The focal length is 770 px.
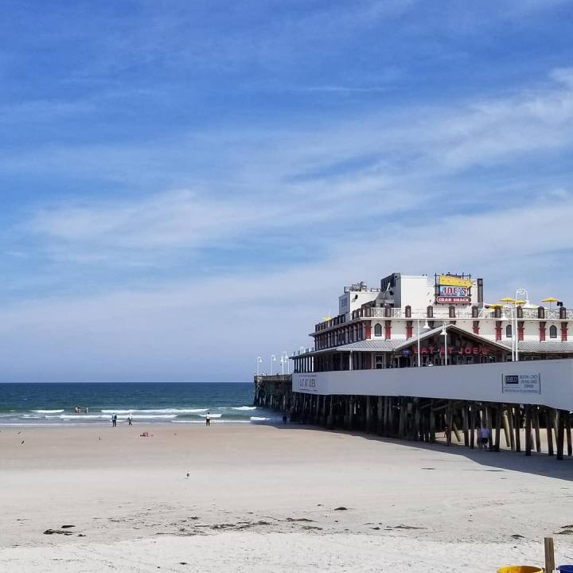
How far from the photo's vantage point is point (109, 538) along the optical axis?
13.9 m

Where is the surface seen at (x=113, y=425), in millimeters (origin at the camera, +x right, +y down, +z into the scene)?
(-13009, 10437, 57594)

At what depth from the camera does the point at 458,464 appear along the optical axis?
25.7m

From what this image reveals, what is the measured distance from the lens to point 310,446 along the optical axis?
118 ft

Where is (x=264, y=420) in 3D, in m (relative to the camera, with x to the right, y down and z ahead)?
(-1.86, 11.40, 65.12)

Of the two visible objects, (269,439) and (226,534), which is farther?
(269,439)

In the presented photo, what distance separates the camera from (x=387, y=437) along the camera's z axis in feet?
130

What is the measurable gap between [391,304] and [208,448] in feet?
87.8

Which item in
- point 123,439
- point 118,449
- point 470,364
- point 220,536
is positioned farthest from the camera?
point 123,439

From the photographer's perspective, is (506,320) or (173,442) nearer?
(173,442)

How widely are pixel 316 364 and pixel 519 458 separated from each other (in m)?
40.0

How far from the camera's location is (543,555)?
1226 centimetres

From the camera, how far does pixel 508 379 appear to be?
91.3ft

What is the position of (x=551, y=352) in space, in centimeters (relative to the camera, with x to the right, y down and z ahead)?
(1836, 460, 5300)

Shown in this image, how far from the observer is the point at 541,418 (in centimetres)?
4453

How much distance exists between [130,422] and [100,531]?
45.9 meters

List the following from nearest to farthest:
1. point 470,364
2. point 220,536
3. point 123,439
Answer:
1. point 220,536
2. point 470,364
3. point 123,439

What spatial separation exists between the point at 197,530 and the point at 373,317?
41308 mm

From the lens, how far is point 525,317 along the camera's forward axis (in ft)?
185

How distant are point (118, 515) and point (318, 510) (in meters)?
4.34

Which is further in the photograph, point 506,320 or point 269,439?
point 506,320

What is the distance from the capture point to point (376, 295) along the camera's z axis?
63.7 meters

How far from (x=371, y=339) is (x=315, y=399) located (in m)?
6.49
